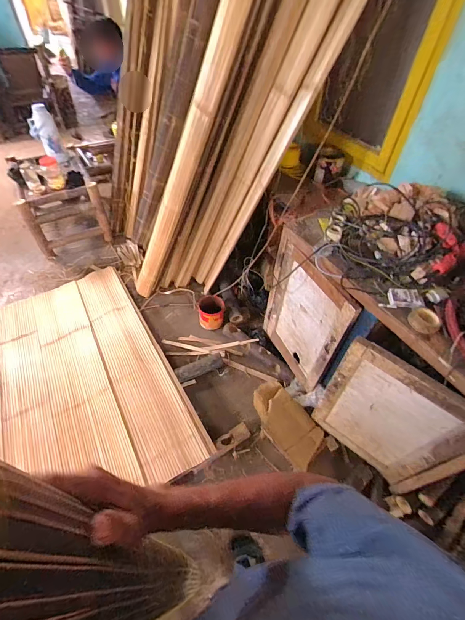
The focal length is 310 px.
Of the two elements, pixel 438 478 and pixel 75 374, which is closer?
pixel 438 478

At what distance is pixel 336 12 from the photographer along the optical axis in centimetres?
116.8

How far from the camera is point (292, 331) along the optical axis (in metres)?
1.483

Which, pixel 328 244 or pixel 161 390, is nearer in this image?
pixel 328 244

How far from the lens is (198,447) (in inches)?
51.35

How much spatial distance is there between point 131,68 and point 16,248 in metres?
1.495

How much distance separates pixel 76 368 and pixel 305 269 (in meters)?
1.261

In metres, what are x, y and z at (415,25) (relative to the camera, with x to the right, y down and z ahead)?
(0.696, -1.084, 1.165)

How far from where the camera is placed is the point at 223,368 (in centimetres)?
164.5

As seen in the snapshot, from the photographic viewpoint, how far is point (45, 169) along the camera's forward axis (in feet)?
6.462

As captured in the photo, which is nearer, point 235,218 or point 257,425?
point 257,425

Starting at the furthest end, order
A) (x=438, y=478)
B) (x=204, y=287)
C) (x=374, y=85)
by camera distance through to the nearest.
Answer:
(x=204, y=287) > (x=374, y=85) > (x=438, y=478)

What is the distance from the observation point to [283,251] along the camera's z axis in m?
1.314

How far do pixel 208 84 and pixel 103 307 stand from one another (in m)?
1.283

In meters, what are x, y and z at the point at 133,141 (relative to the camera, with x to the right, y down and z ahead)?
(-0.631, -1.077, 1.957)

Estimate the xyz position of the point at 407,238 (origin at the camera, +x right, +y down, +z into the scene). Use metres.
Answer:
(0.611, -0.248, 1.068)

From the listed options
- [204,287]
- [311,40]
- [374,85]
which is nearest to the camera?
[311,40]

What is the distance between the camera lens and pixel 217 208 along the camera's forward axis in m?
1.737

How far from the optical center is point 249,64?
132.4 centimetres

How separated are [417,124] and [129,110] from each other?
1.580 m

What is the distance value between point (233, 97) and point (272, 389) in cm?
133.8

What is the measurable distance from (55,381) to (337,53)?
189.9 centimetres

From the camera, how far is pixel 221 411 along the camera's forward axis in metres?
1.494
